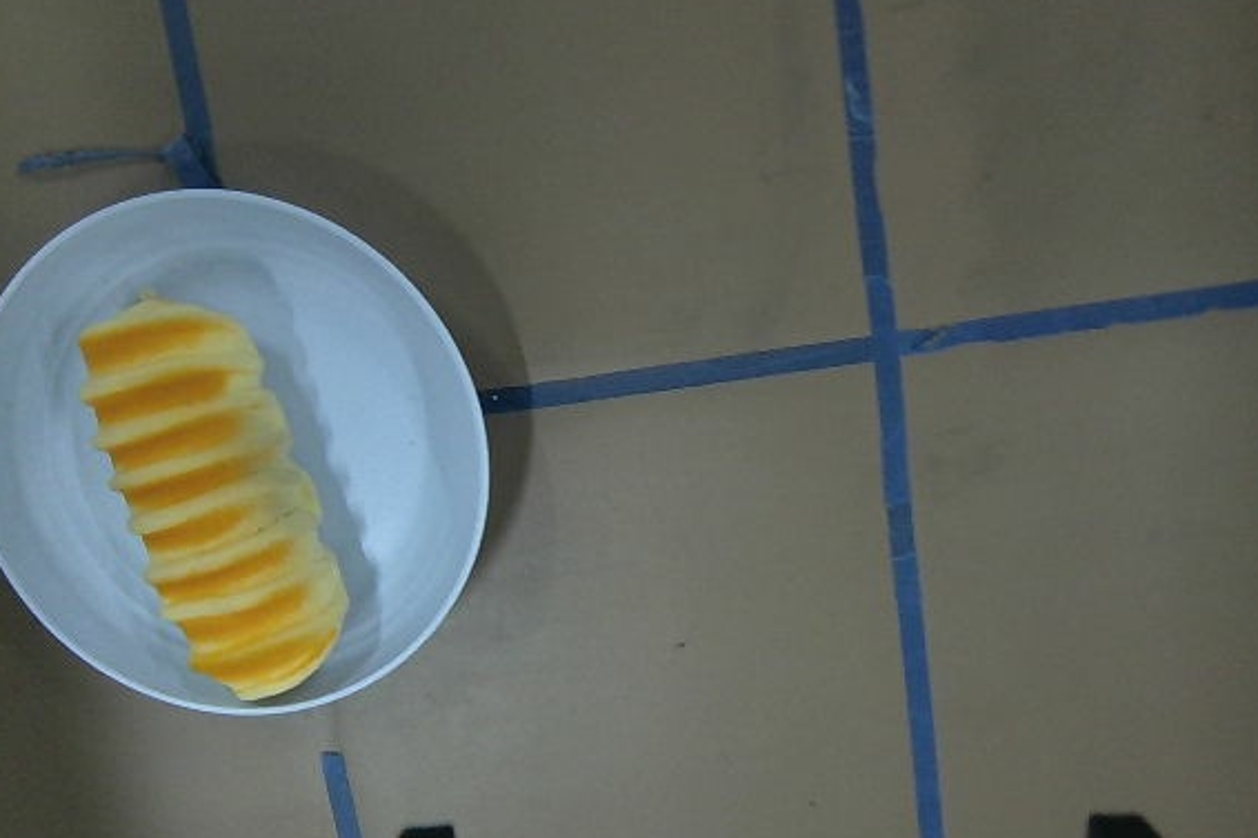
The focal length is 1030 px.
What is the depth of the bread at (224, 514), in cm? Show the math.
Physical span ~ 15.1 cm
Opposite edges: (141, 300), (291, 685)
Span in pixels = sqrt((291 - 141)**2 + (685 - 300)**2) = 413 px
Depth = focal length * physical span / span in pixels = 1030 * 15.1 / 413 = 37.7 cm
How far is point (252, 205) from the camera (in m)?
0.37
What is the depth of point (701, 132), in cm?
38.2
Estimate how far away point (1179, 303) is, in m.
0.39
